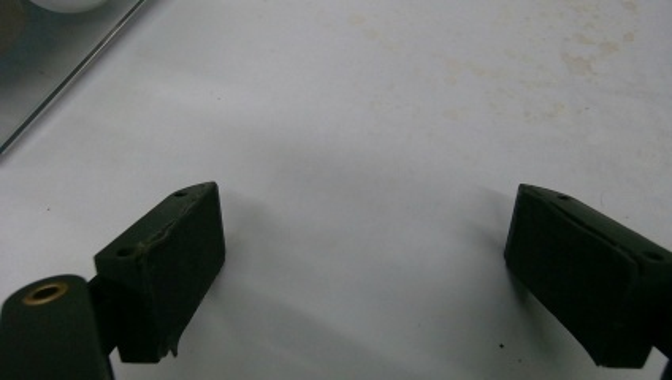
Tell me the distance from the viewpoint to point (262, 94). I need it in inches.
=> 6
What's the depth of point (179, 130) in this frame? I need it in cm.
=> 16
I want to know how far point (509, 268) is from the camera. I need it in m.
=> 0.12
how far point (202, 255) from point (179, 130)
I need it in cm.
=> 9
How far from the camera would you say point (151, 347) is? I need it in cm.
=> 7
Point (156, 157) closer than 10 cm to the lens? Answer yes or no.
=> No
